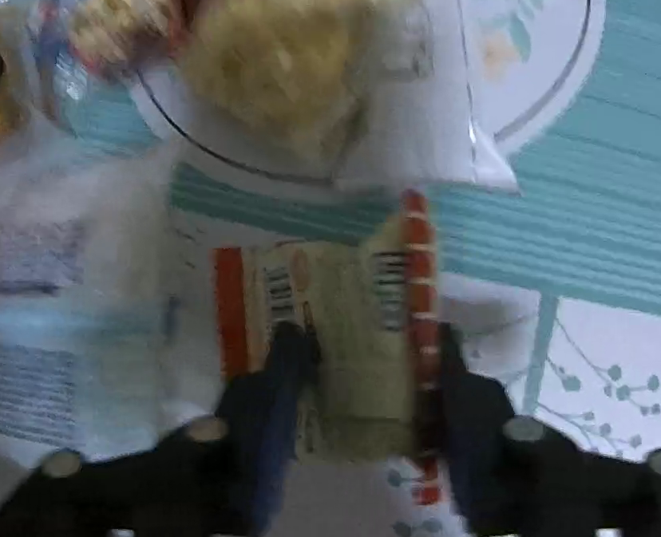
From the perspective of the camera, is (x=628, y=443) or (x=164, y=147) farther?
(x=164, y=147)

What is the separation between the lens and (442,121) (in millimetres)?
133

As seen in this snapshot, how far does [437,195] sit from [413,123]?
2.5 centimetres

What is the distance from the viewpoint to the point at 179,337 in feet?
0.516

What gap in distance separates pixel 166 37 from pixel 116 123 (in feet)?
0.142

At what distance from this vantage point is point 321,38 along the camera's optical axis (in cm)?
12.5

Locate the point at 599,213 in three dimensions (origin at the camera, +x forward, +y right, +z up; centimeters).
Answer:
(13.7, 8.5, 1.6)

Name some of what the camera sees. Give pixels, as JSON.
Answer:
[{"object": "large clear printed bag", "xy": [1, 324]}]

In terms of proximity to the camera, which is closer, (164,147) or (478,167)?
(478,167)

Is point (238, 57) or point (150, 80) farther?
point (150, 80)

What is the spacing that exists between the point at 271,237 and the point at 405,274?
5.6cm

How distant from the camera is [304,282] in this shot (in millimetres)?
136

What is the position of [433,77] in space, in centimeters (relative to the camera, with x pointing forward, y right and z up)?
(13.2, 3.0, 5.5)

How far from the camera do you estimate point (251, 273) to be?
149 mm

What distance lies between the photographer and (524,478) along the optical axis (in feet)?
0.239

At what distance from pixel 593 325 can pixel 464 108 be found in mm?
77

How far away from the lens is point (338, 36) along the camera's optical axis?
12.5 cm

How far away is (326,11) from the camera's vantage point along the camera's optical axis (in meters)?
0.121
